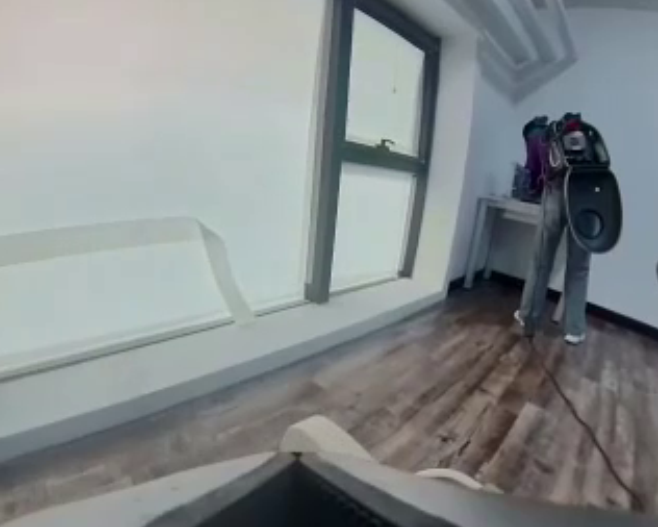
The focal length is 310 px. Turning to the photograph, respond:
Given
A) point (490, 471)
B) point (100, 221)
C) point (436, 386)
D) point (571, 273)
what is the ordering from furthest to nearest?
point (571, 273), point (436, 386), point (100, 221), point (490, 471)

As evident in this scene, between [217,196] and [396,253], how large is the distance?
144.4 centimetres

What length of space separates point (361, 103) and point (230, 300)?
1249 mm

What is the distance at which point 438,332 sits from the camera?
1.701m

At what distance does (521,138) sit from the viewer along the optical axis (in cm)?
258.3

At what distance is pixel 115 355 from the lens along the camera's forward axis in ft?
3.213

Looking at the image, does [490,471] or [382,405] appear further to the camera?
[382,405]

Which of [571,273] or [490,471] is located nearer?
[490,471]

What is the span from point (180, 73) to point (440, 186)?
1.708m

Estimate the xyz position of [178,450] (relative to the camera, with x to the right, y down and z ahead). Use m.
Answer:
(-0.420, 0.528, 0.727)

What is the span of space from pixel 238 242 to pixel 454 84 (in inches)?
68.71

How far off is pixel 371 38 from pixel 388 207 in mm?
1014

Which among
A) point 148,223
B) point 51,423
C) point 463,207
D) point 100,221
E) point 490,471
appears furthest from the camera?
point 463,207

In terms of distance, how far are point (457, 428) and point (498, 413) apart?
0.225m

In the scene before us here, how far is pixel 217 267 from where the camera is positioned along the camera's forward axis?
128.8 centimetres

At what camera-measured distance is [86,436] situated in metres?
0.686

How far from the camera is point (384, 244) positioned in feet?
7.066

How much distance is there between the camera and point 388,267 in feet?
7.436

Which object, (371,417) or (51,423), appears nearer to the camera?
(51,423)

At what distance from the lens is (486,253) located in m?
2.784

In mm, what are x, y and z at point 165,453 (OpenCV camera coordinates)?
(-451, 530, 709)

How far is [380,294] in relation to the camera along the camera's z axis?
1943 mm

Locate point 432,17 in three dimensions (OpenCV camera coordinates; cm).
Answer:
(64.6, -148.5, 163.9)
